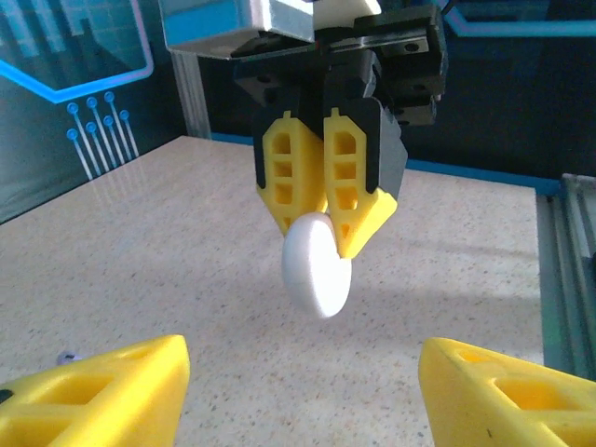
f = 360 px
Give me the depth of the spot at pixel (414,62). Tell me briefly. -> I'd estimate 16.1 cm.
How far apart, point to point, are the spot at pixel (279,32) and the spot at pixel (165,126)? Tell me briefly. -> Roughly 74.2 cm.
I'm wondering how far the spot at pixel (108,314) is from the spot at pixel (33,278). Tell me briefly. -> approx 13.4 cm
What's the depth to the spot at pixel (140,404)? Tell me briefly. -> Estimated at 6.5 cm.
